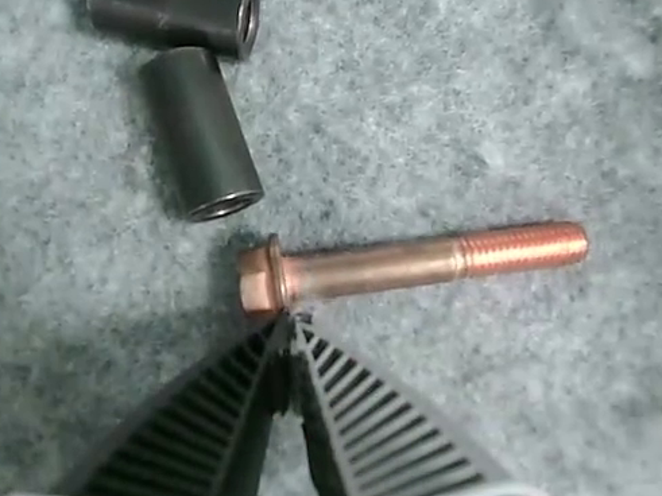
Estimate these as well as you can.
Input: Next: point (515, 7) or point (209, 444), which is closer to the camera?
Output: point (209, 444)
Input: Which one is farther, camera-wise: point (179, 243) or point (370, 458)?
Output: point (179, 243)
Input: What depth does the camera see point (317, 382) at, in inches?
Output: 4.2 inches
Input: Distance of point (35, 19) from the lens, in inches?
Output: 5.4 inches
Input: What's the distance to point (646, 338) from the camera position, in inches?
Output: 5.1 inches
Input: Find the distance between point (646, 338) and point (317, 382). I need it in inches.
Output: 2.9 inches
